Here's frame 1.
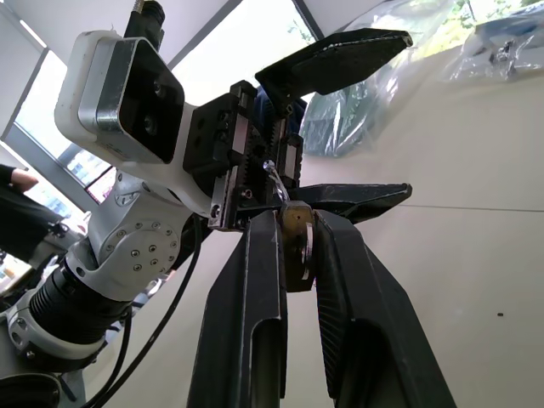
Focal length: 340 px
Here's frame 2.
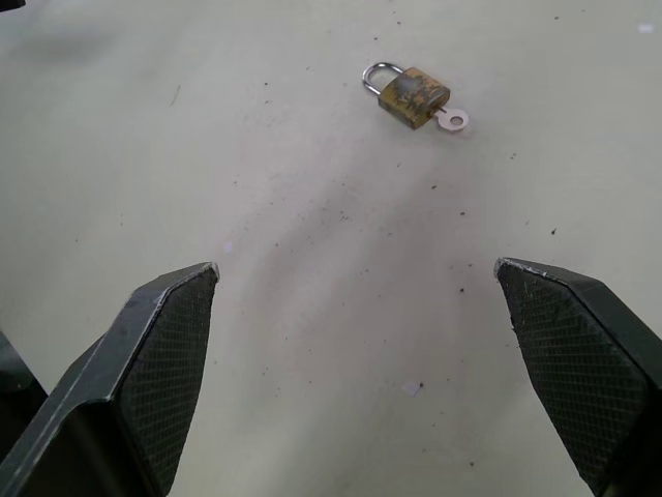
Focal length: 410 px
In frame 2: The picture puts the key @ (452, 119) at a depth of 5.9 in.
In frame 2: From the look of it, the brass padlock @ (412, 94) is 6.1 in from the camera.
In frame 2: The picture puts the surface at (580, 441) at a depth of 2.7 in.
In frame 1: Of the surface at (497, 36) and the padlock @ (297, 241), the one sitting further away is the surface at (497, 36).
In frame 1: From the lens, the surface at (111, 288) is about 8.2 in away.
